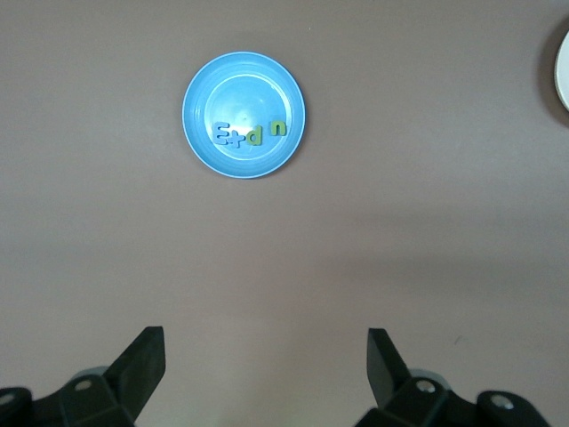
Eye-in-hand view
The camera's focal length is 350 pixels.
Question: What's the actual width across the blue plate?
Answer: 20.1 centimetres

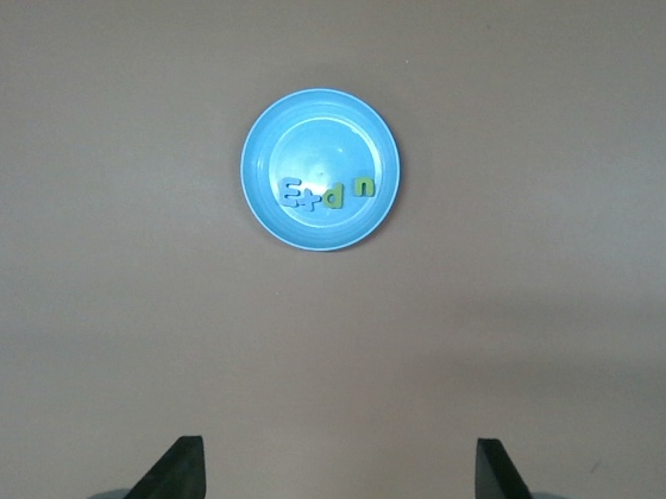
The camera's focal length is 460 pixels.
Question: What's the actual width across the glossy blue plate?
Answer: 20.0 centimetres

